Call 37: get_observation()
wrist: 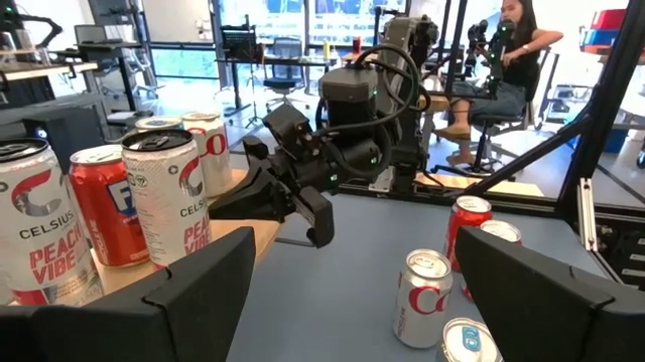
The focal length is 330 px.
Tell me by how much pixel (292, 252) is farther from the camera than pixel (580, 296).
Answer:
0.56 m.
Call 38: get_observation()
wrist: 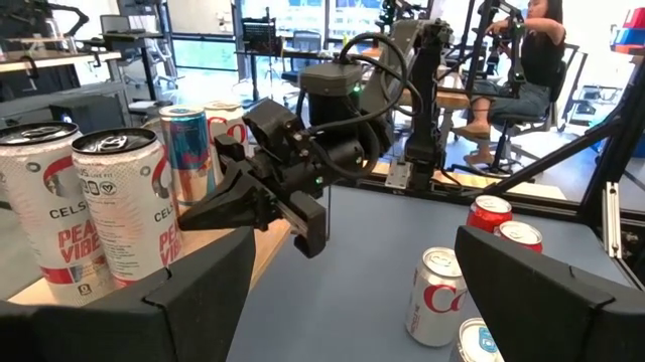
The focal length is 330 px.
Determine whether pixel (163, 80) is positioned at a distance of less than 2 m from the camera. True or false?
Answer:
False.
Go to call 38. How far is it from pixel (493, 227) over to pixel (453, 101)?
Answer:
1.59 m.
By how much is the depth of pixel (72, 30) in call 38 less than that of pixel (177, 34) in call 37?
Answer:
1.55 m.
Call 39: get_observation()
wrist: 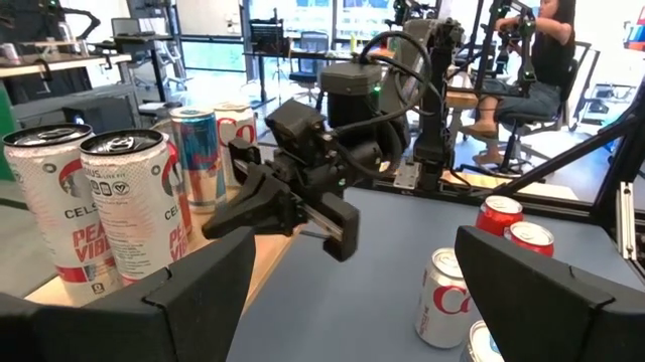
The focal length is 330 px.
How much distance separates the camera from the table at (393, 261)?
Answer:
0.59 m.
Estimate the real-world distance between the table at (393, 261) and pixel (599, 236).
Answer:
0.45 m.
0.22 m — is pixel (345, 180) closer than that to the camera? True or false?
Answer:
False.
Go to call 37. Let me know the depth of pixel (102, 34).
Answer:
3.69 m.
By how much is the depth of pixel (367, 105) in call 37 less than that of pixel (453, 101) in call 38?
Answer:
1.59 m.
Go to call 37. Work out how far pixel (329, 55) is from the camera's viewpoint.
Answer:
3.97 m.
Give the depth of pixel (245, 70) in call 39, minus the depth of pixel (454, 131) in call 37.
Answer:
2.65 m.
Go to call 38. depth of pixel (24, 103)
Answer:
2.75 m.
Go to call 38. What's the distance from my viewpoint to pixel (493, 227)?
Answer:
0.52 m.
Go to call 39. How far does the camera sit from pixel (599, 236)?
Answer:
0.66 m.
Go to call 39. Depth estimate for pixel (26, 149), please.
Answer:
0.23 m.
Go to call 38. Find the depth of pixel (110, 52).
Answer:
3.38 m.
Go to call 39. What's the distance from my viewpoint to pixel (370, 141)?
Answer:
0.35 m.
